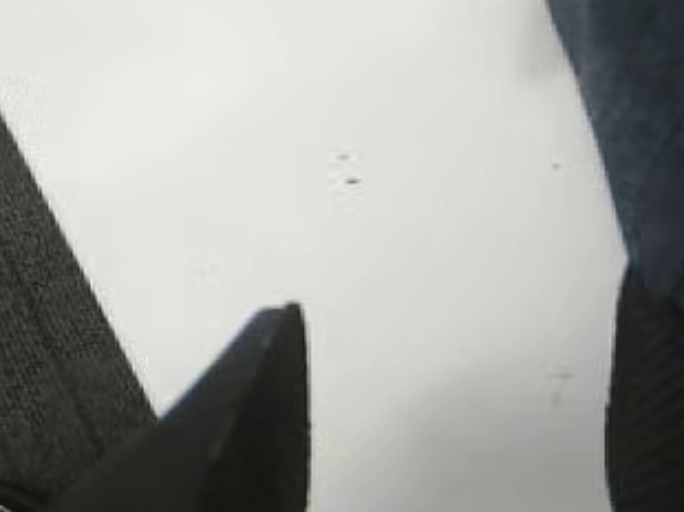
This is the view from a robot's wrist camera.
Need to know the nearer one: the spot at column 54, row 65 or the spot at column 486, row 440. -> the spot at column 486, row 440
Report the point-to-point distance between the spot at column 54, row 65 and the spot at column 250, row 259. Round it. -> 7 cm
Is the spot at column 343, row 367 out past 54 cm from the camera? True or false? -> false
